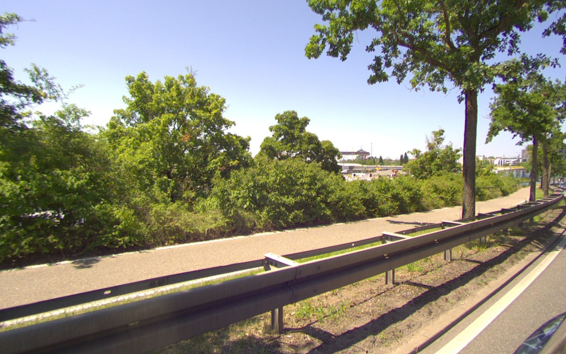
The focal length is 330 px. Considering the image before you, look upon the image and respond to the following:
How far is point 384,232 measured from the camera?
8.14m

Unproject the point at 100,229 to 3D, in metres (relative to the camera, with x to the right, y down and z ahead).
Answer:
(-3.01, 0.84, 5.37)

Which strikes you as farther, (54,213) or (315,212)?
(315,212)

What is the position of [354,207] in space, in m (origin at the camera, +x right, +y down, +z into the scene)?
(2.12, 0.87, 10.09)

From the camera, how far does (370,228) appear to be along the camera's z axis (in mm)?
8600

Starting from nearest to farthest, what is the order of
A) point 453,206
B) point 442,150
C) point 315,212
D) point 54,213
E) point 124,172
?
point 54,213, point 124,172, point 315,212, point 453,206, point 442,150

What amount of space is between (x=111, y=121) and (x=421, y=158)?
22185 mm

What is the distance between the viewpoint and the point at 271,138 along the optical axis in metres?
18.7

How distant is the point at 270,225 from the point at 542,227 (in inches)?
300

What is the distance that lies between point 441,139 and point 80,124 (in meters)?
25.5

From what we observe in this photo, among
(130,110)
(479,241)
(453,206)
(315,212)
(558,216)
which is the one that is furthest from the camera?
(453,206)

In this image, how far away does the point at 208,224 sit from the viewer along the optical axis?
661cm

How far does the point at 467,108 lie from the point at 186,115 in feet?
24.5

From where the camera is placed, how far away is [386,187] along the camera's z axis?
12.5 metres

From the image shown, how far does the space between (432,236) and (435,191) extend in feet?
29.5

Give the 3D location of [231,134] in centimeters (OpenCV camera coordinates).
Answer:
(-165, -131, 1071)

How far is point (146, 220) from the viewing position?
5985 millimetres

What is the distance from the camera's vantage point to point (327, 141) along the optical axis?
1879cm

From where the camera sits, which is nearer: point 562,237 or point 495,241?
point 495,241

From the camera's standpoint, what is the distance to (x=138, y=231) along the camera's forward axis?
5.61m

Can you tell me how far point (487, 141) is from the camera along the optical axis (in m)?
16.9

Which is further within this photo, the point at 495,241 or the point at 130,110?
the point at 130,110

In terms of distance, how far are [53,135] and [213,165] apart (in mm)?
3694
